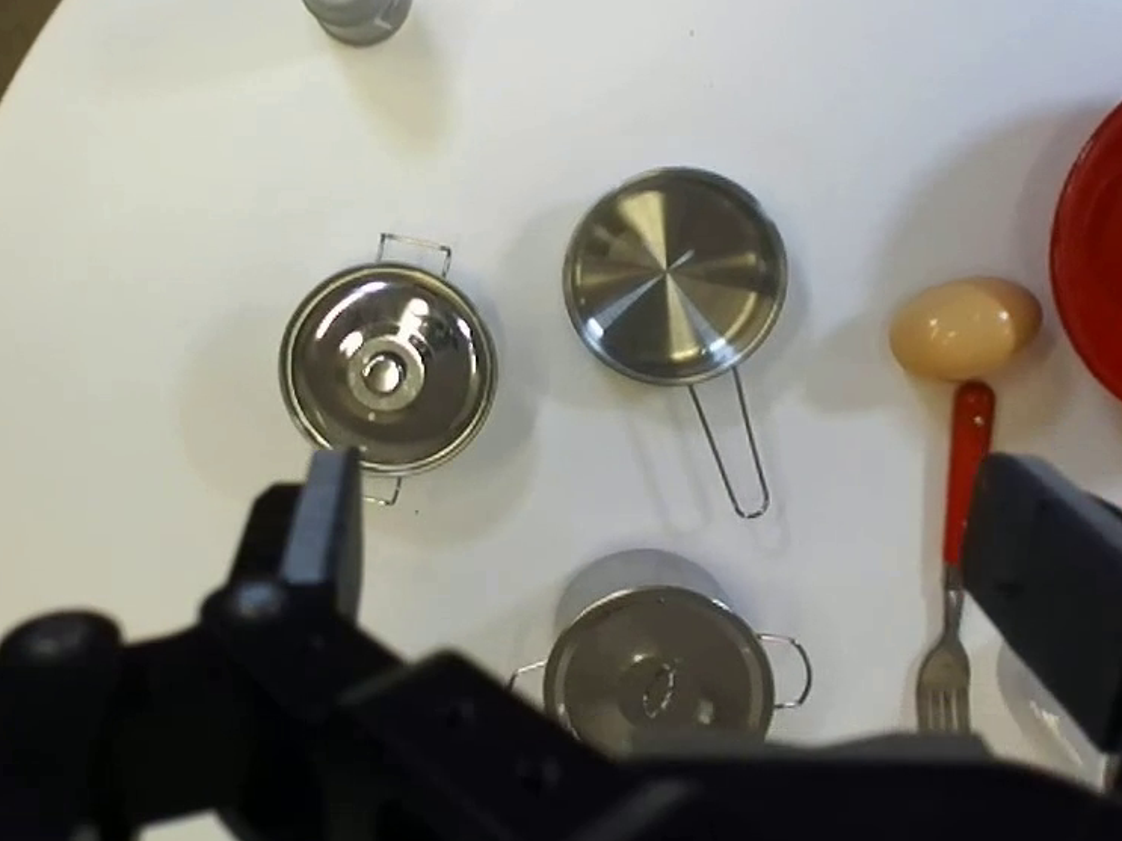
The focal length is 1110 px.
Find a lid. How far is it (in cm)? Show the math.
Position in the image: (385, 340)
Endpoints: (293, 317), (486, 416)
Size in the image = √((486 - 293)² + (416 - 317)²) = 217 px
Actual size ≈ 10.1 cm
Depth = focal length · actual size / size in the image = 1110 · 10.1 / 217 = 51.7 cm
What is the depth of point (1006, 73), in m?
0.49
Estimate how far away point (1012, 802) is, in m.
0.09
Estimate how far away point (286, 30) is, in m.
0.53
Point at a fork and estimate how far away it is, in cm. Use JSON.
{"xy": [943, 684], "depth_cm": 53.4}
